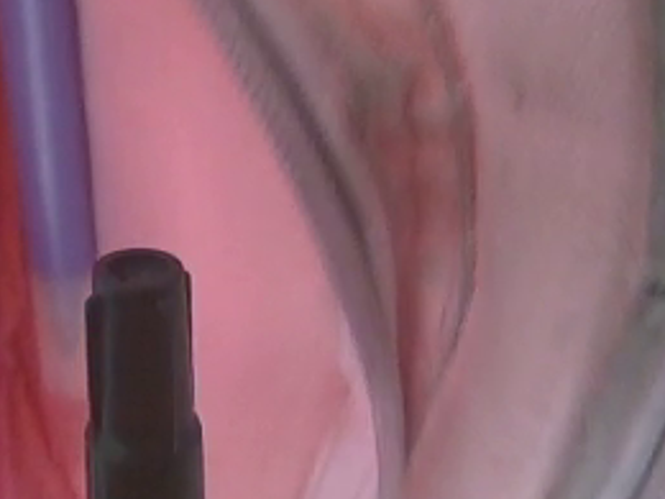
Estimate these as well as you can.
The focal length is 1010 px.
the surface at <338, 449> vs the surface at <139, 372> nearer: The surface at <139, 372>
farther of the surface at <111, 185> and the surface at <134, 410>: The surface at <111, 185>
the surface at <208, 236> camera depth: 161 millimetres
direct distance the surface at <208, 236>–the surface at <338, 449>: 41 millimetres
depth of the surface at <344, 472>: 166 millimetres
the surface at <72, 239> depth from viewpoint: 165 millimetres
